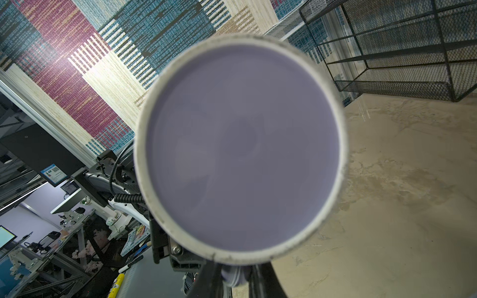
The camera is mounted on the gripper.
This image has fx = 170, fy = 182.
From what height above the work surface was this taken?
37.3 centimeters
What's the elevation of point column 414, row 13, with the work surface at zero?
20.5 centimeters
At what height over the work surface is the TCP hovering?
30.4 centimeters
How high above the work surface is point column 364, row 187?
0.0 centimeters
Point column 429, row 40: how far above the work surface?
13.7 centimeters
